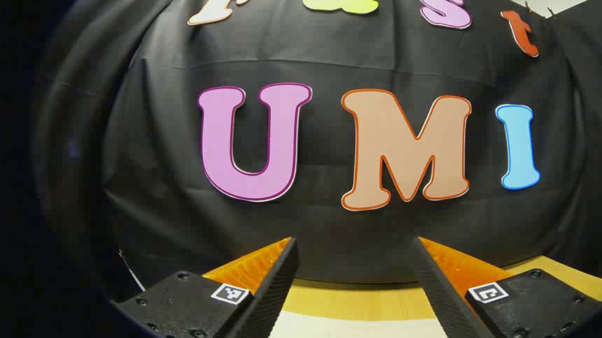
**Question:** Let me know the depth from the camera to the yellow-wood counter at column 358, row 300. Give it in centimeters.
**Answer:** That's 52.7 cm.

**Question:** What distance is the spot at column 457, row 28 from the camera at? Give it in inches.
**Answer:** 15.8 in from the camera.

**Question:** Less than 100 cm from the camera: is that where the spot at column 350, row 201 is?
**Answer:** yes

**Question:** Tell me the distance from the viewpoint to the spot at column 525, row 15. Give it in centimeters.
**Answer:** The spot at column 525, row 15 sits about 28.7 cm away.

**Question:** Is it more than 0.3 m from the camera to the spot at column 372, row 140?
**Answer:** yes

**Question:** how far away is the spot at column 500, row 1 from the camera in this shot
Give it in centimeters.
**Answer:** The depth is 31.8 cm.

